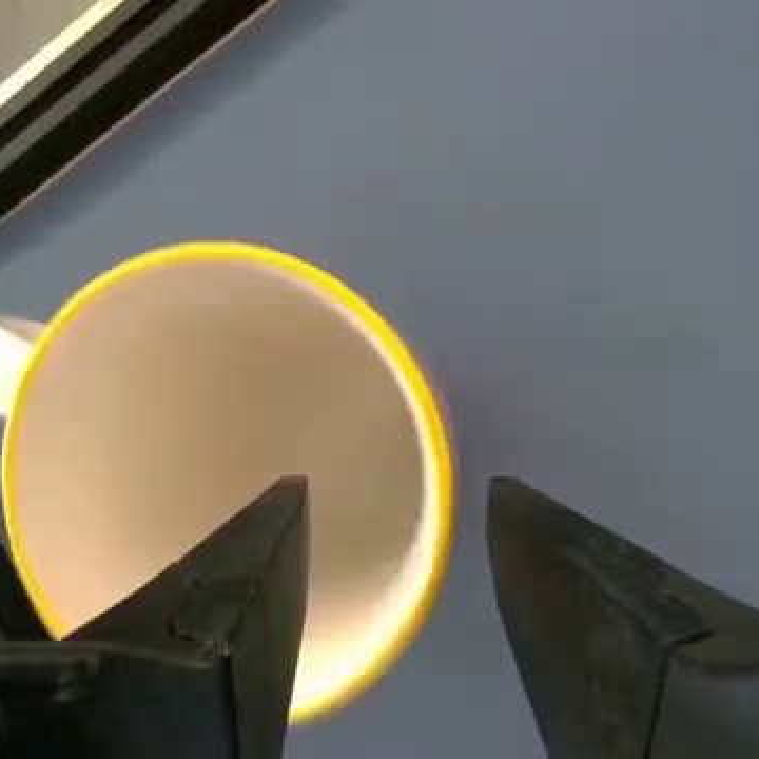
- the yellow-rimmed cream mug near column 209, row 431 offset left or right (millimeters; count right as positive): -38
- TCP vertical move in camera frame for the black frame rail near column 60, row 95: up
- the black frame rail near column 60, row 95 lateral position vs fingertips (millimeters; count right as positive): -106
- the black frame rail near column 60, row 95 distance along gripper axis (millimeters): 156
